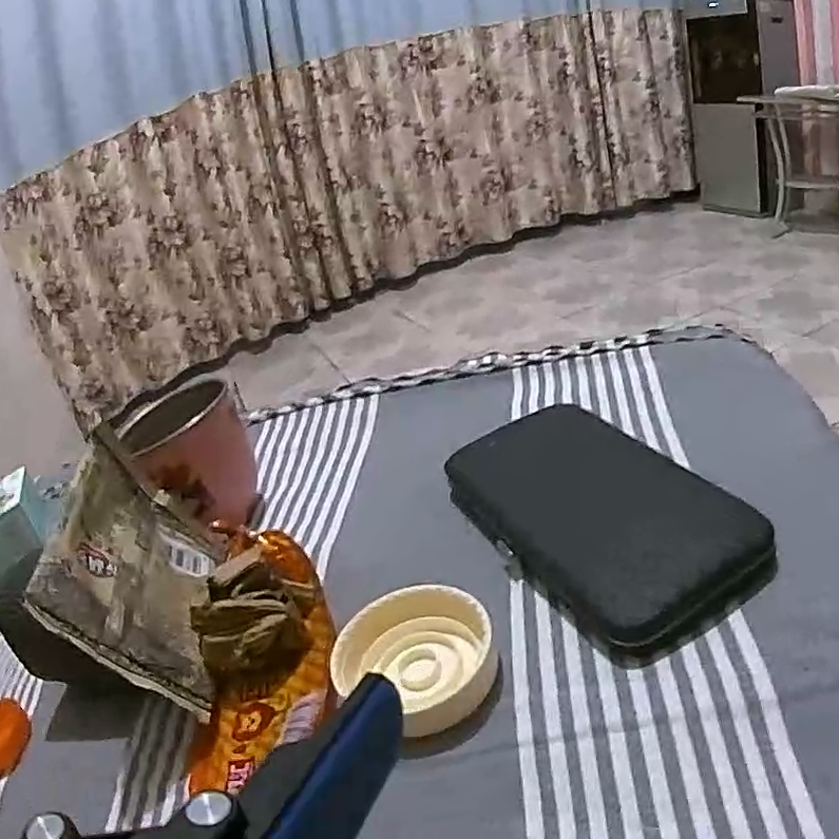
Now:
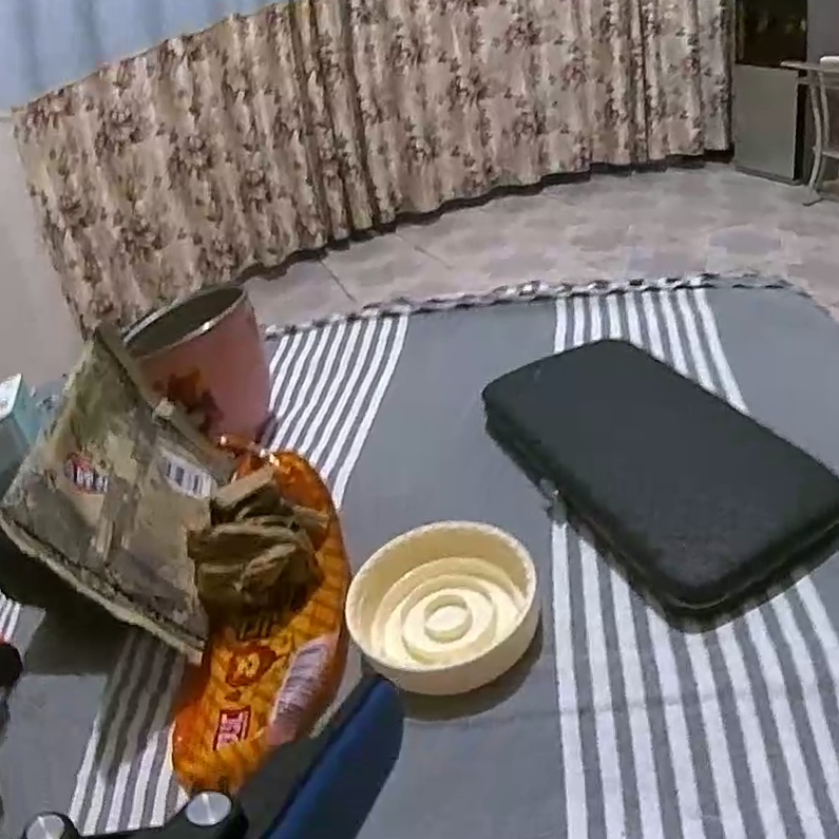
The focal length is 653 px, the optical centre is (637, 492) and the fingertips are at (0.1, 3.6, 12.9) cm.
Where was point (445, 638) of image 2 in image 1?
[418, 687]
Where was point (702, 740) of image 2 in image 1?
[641, 761]
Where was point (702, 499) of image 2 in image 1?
[639, 547]
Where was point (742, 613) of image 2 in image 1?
[678, 647]
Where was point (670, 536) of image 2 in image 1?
[611, 584]
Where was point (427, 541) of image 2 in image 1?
[399, 604]
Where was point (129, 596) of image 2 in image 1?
[143, 666]
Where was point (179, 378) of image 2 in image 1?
[172, 469]
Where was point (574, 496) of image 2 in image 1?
[528, 554]
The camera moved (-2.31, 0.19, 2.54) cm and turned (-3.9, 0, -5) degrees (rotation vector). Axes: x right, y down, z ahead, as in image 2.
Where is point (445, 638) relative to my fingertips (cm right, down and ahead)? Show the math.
Match in image 1: (418, 687)
Lens distortion: too large to triangulate
Estimated depth ≈ 19.1 cm
Right of the camera ≈ -5.9 cm
Down from the camera ≈ 4.5 cm
Offset = (right, down, depth) − fingertips = (-5.9, 4.5, 19.1) − (0.1, 3.6, 12.9) = (-6.0, 0.9, 6.2) cm
Between the fingers? no
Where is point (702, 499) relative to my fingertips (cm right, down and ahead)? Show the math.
Match in image 1: (639, 547)
Lens distortion: small
With the camera's turn undone = (639, 547) rotated by (3.9, 0, 5) degrees = (636, 502)
Shift in x = 636 − 702 = -66 px
Pixels from centre = 636 − 637 = -1 px
Depth = (focal length × move right − pixels from centre × move ahead) ÷ shift = (653 × (-2.31) − (-1) × 2.54) ÷ (-66) = (-1508.43 − (-2.54)) ÷ (-66) = -1505.89 ÷ (-66) = 22.8 cm
Right of the camera = (x − centre x) × depth ÷ focal length = (702 − 637) × 22.8 ÷ 653 = 2.3 cm
Down from the camera = (y − centre y) × depth ÷ focal length = (499 − 492) × 22.8 ÷ 653 = 0.2 cm
Offset = (right, down, depth) − fingertips = (2.3, 0.2, 22.8) − (0.1, 3.6, 12.9) = (2.2, -3.4, 9.9) cm
Between the fingers? no
